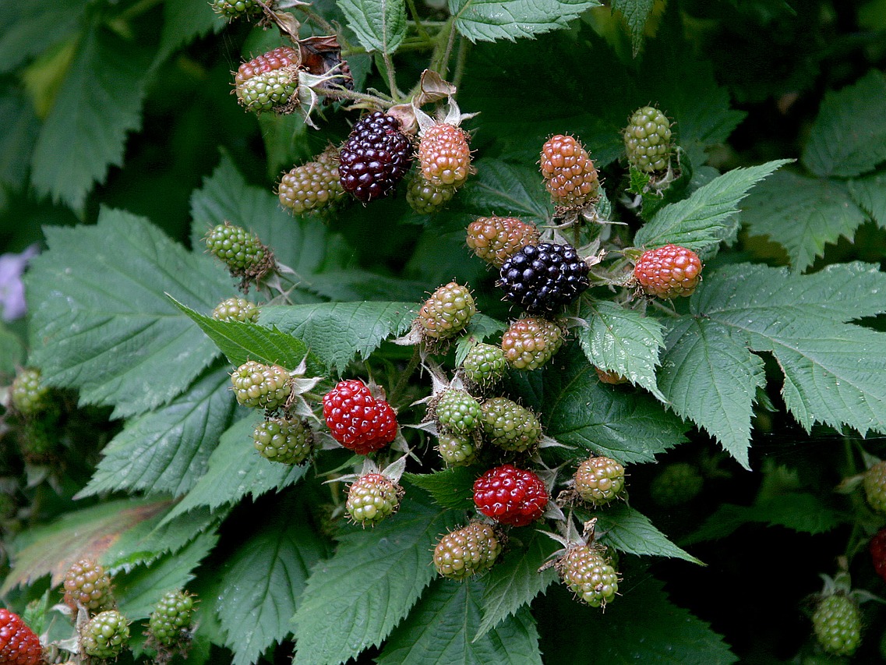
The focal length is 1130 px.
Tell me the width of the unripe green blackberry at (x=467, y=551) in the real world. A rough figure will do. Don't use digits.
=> One centimetre
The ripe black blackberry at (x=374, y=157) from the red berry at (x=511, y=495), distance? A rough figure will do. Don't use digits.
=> Eight centimetres
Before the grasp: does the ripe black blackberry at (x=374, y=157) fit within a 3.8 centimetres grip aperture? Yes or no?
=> Yes
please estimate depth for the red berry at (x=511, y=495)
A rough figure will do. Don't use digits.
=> Twenty-four centimetres
